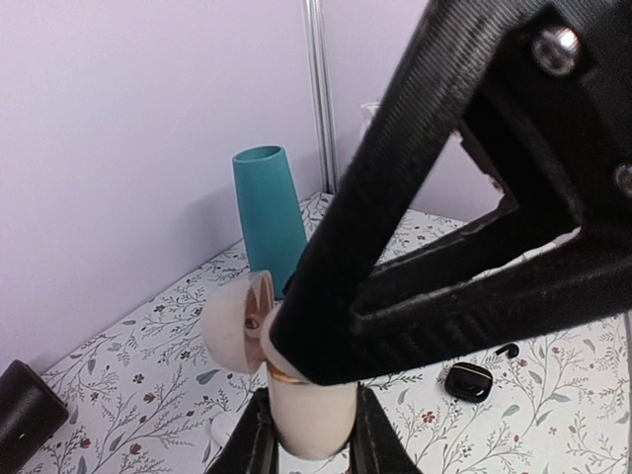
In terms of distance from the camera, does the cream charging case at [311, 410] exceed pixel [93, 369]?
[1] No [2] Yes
[1]
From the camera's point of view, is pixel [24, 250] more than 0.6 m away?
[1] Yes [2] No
[2]
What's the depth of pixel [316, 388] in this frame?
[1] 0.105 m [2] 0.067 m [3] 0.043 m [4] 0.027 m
[2]
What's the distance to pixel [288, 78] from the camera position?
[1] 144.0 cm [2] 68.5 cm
[2]
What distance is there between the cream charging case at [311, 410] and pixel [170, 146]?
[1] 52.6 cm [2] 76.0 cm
[1]
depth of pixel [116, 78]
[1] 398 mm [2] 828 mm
[1]
